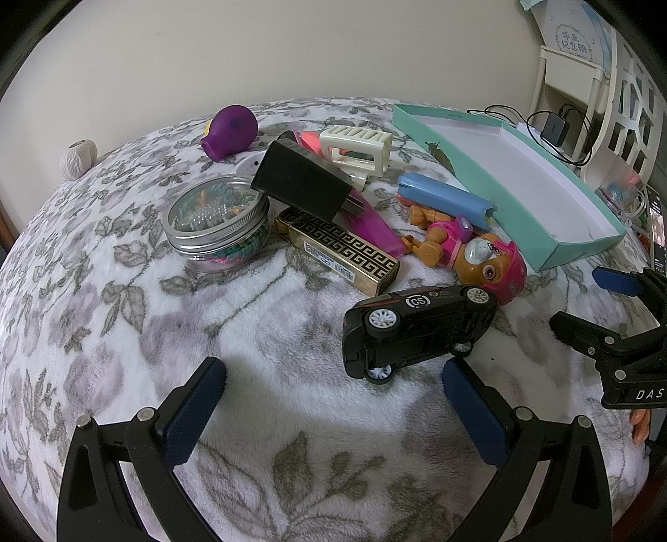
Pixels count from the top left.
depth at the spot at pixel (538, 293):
131mm
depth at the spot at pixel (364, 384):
105mm
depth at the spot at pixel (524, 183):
218mm
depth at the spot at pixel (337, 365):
111mm
